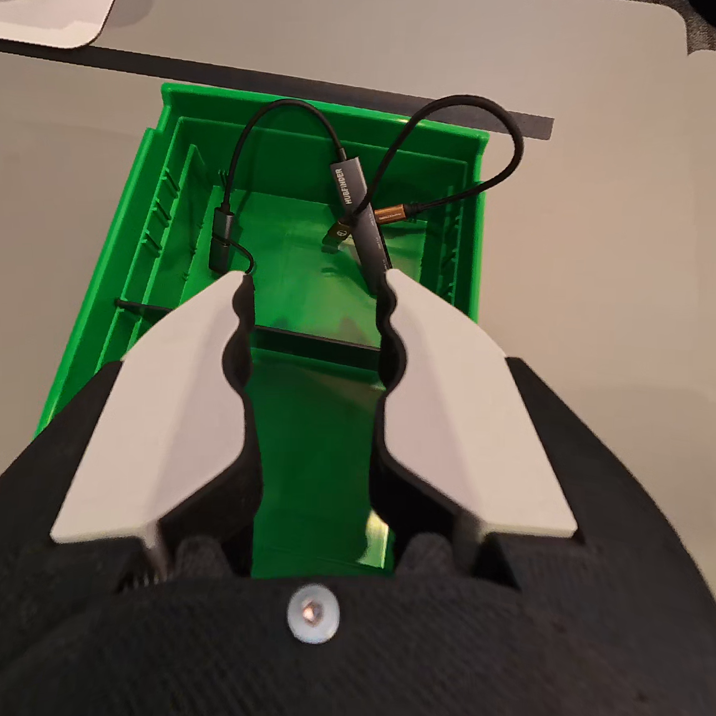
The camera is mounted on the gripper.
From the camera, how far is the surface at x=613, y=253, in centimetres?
37.5 centimetres.
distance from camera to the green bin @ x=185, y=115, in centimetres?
27.7 centimetres.
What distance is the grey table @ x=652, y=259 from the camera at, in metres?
0.377 metres.
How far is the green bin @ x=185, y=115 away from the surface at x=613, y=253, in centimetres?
34.7 centimetres.
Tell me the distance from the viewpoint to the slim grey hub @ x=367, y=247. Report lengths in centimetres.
31.6 centimetres.
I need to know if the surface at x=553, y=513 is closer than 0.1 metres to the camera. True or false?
True.
